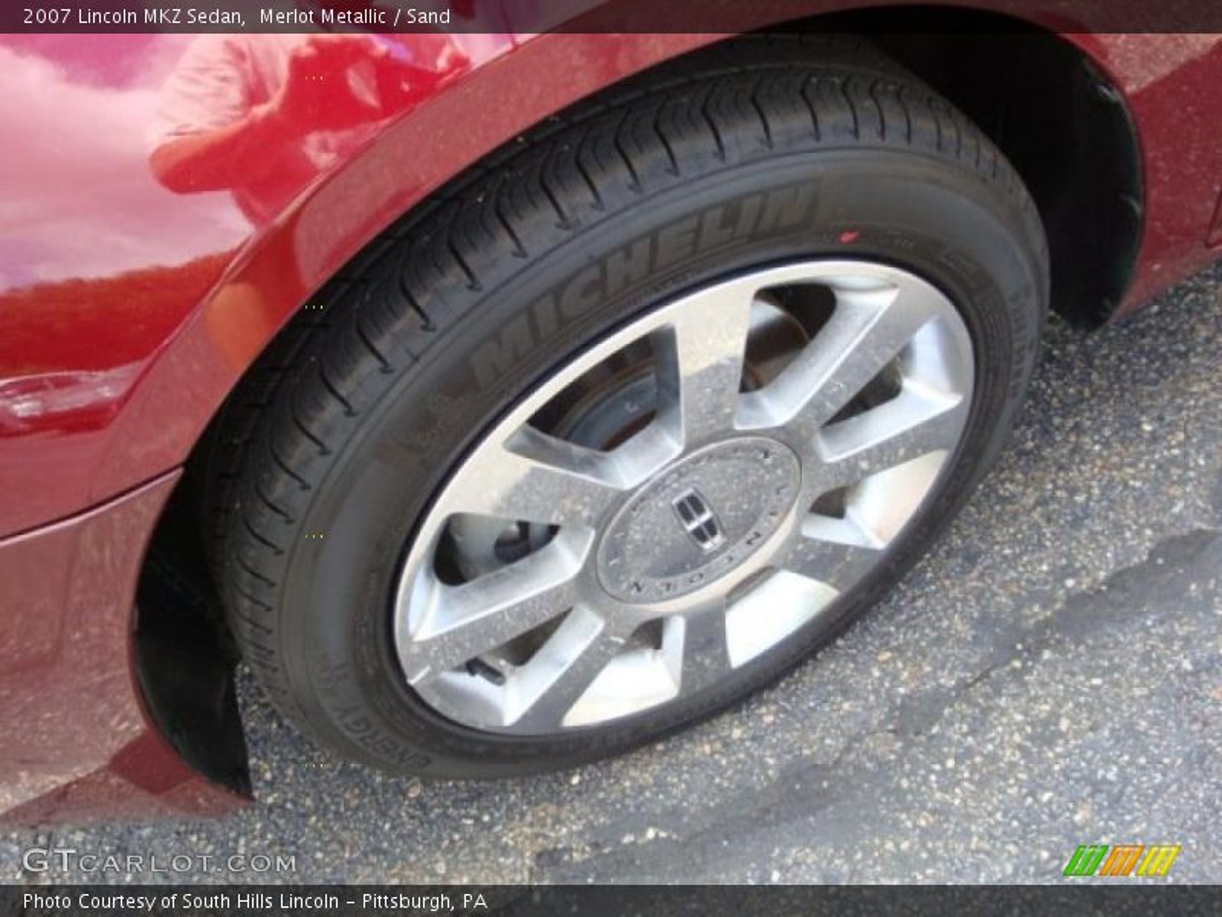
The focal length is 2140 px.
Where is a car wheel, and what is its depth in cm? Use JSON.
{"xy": [630, 414], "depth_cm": 145.5}
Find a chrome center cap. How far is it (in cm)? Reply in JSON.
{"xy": [698, 520], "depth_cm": 149.0}
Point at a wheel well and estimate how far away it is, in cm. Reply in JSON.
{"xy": [952, 61], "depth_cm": 151.7}
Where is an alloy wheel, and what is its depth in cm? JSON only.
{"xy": [682, 499], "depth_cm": 146.8}
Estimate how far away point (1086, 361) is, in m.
1.839
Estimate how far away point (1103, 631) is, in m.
1.705
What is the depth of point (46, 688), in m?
1.355
